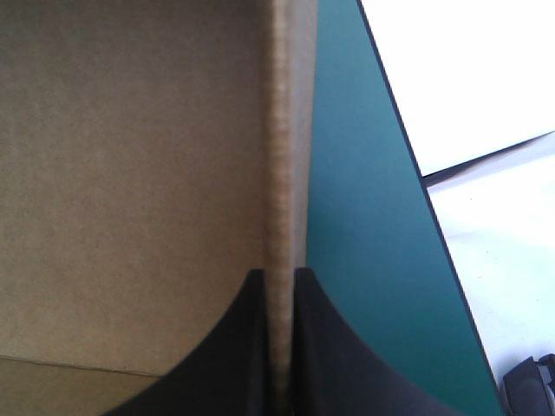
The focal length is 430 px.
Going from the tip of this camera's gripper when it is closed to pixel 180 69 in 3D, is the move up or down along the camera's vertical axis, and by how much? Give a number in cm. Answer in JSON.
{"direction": "up", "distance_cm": 7.8}

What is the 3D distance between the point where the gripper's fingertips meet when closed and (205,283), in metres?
0.071

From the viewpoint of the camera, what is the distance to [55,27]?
0.558 ft

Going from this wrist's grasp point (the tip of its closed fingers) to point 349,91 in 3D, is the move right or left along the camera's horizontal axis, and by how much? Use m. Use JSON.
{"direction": "right", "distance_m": 0.039}

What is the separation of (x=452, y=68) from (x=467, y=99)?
0.023 metres

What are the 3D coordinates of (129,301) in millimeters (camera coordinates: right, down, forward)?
(-65, 50, 190)

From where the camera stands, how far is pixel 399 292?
9.47 inches

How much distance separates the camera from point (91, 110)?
175 millimetres

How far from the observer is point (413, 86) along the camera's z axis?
0.284 m

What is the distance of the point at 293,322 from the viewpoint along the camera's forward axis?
9.5 cm

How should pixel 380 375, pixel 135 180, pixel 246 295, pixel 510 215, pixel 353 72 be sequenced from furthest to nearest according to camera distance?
pixel 510 215 → pixel 353 72 → pixel 135 180 → pixel 246 295 → pixel 380 375

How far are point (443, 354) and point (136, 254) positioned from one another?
6.94 inches

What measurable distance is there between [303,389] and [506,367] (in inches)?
11.85

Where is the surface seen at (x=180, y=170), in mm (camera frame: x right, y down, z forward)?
(-39, -7, 176)

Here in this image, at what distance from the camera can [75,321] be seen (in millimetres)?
192

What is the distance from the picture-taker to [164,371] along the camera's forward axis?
0.195 m

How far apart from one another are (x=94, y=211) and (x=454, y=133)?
22.7 centimetres

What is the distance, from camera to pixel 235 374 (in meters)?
0.070

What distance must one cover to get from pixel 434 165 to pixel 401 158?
2.50 inches

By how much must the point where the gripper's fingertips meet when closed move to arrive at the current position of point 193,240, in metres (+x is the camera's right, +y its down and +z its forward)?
(-0.036, -0.010, 0.060)

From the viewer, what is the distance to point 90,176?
18.1 cm

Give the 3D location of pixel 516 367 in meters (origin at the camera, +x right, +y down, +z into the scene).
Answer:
(0.170, 0.127, 0.306)

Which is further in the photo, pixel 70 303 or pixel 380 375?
pixel 70 303

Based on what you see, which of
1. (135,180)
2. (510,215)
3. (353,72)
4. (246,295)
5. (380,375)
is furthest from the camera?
(510,215)

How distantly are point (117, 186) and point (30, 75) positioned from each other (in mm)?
56

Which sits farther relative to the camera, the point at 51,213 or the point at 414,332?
the point at 414,332
